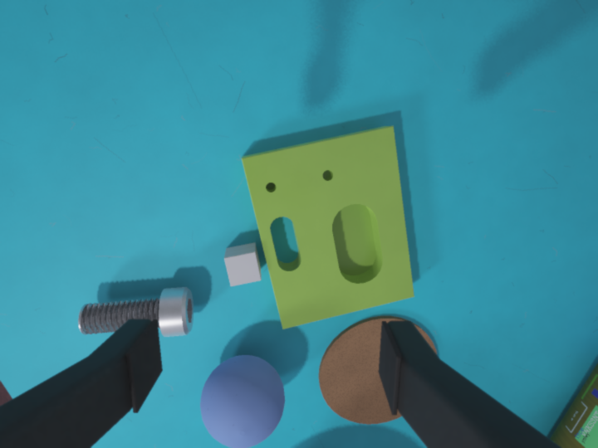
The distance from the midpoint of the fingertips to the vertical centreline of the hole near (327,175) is 0.058 metres.
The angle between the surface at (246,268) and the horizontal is 0°.
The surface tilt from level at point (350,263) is 0°.
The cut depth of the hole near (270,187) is 0.010 metres.
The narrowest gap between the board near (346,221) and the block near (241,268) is 0.005 metres.
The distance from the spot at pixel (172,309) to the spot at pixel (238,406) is 0.071 metres.
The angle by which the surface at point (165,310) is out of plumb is 59°.
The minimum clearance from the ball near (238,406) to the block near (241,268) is 0.052 metres.
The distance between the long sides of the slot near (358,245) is 0.031 metres.
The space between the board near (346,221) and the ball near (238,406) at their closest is 0.025 metres.
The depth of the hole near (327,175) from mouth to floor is 0.007 metres.
